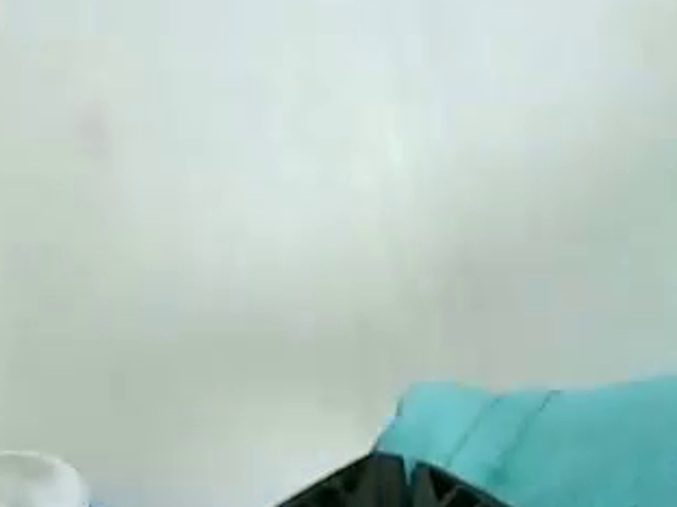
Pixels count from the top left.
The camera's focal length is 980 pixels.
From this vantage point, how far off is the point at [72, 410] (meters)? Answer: ~0.329 meters
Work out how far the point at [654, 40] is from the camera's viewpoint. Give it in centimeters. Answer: ~28.3 centimeters
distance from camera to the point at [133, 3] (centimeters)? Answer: ~35.6 centimeters
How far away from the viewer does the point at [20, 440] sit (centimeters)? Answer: ~33.4 centimeters
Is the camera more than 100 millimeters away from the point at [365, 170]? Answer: yes
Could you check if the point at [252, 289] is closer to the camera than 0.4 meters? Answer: yes
